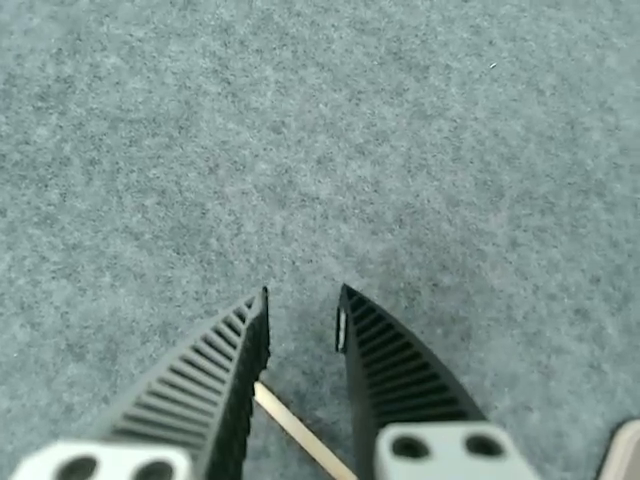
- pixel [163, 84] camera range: 0.21 m
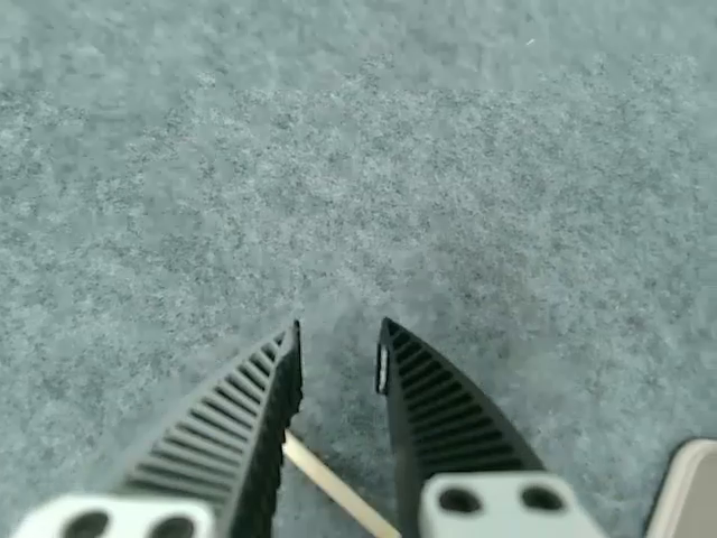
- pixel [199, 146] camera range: 0.20 m
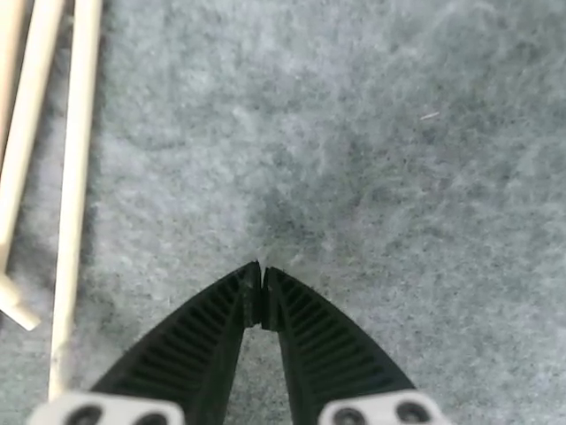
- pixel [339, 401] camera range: 0.08 m
